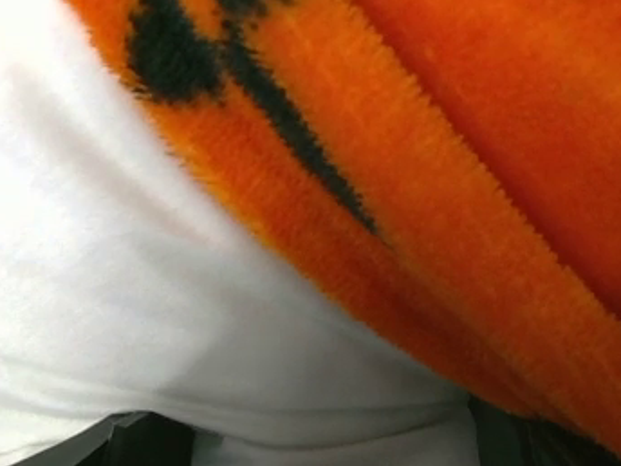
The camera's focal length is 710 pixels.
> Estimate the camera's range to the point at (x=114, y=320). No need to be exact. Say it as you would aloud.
One hundred six millimetres.
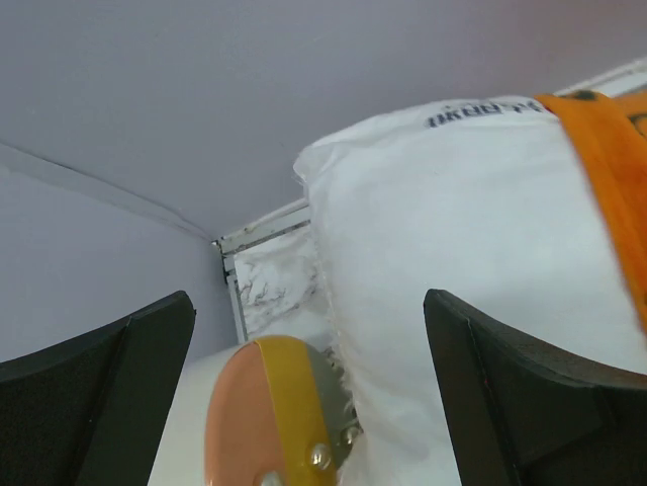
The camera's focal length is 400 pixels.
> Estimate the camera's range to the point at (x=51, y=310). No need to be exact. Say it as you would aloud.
Three hundred sixty-four millimetres.
